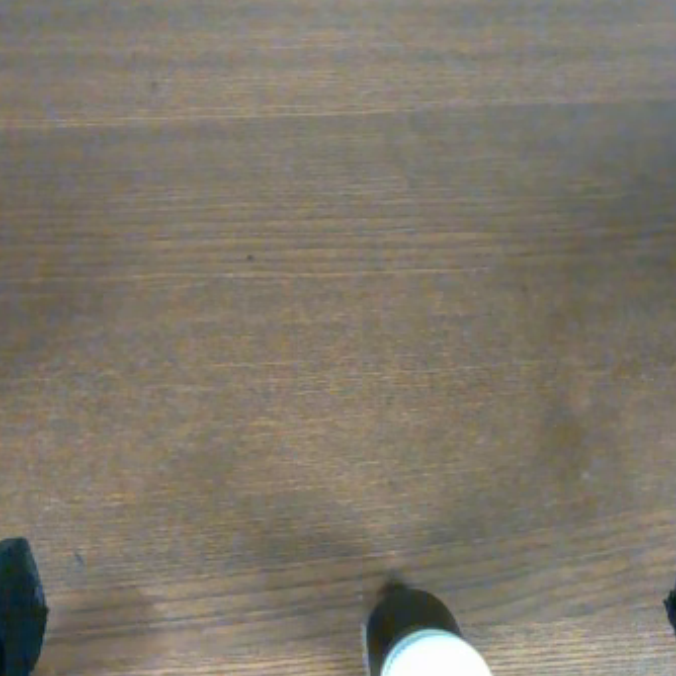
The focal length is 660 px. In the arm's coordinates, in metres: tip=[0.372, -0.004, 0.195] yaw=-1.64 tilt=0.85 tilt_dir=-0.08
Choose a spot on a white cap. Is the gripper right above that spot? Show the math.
White cap: at (436, 670)
Going straight down, the gripper lands at: (356, 598)
Gap right in the picture ≈ 0.021 m
Gap up in the picture ≈ -0.020 m
Picture right, in the arm's axes = (cos(yaw), sin(yaw)) = (cos(-1.64), sin(-1.64)) = (-0.069, -0.998)
Picture up, in the arm's axes = (-sin(yaw), cos(yaw)) = (0.998, -0.069)
Move = gap right × picture right + gap up × picture up = 0.021 × (-0.069, -0.998) + (-0.020) × (0.998, -0.069) = (-0.021, -0.020) m
Goal = tip + move = (0.372, -0.004) + (-0.021, -0.020) = (0.351, -0.024) m
Length of the move = √((-0.021)² + (-0.020)²) = 0.029 m
Lined up (within 0.02 m)? 0.029 ≥ 0.02, so no
